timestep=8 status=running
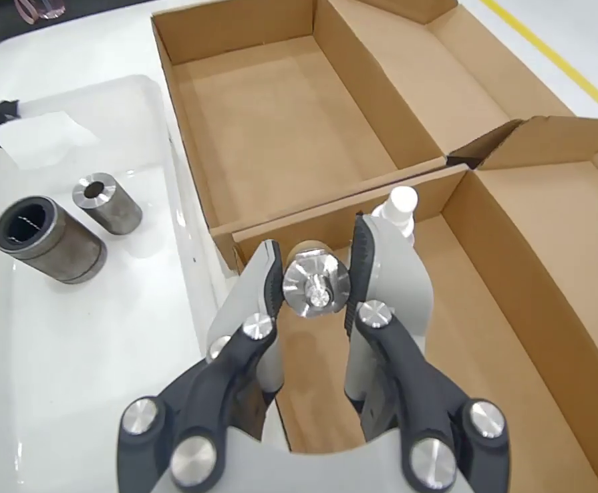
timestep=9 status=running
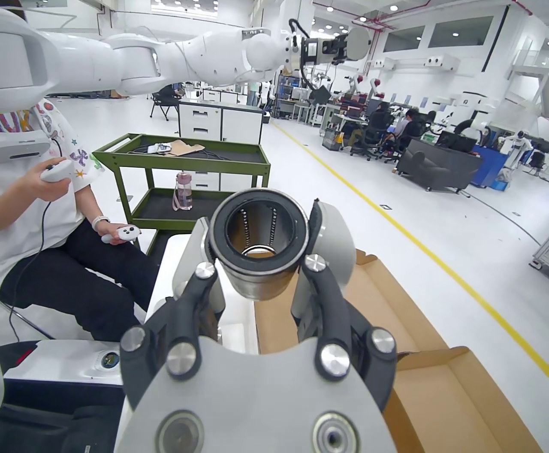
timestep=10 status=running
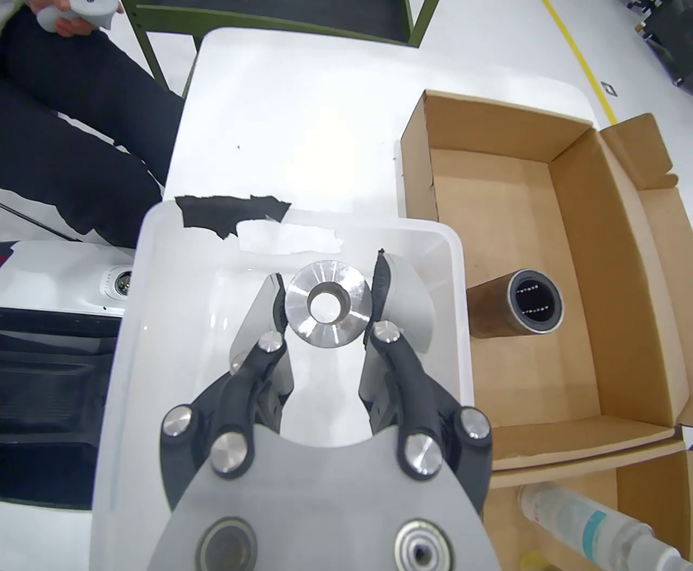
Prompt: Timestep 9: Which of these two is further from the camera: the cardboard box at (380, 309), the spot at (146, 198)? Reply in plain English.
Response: Between the cardboard box at (380, 309) and the spot at (146, 198), the greater distance from the camera belongs to the spot at (146, 198).

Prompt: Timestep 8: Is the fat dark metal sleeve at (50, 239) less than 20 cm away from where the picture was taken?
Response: no

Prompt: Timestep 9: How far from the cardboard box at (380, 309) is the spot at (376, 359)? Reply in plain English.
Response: The real-world distance between the spot at (376, 359) and the cardboard box at (380, 309) is approximately 57.8 cm.

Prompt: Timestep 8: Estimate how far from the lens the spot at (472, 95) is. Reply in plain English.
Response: The photo places the spot at (472, 95) at a depth of 38.7 cm.

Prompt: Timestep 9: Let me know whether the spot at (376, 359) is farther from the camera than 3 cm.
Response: yes

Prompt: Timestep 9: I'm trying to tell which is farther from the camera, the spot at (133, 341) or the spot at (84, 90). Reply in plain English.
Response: Of the spot at (133, 341) and the spot at (84, 90), the more remote from the camera is the spot at (84, 90).

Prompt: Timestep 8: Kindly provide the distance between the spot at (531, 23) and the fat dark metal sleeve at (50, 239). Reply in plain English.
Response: A straight line from the spot at (531, 23) to the fat dark metal sleeve at (50, 239) would be 229.1 cm long.

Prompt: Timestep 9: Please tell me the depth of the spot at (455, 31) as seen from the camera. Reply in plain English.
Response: The z-distance from the camera to the spot at (455, 31) is 414.7 cm.

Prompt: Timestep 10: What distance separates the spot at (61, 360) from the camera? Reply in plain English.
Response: The spot at (61, 360) has a depth from the camera of 45.9 cm.

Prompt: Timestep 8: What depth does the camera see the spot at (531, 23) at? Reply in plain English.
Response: The photo places the spot at (531, 23) at a depth of 153.4 cm.

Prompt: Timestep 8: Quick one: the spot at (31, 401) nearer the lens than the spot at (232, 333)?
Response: no

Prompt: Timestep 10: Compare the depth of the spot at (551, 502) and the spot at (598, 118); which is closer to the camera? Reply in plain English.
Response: When the spot at (551, 502) and the spot at (598, 118) are compared by distance to the camera, the closer is the spot at (551, 502).

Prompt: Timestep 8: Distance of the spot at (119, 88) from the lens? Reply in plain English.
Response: The spot at (119, 88) has a depth from the camera of 28.0 cm.

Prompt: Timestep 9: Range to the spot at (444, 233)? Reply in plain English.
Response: The distance between the camera and the spot at (444, 233) comes out to 206.3 cm.

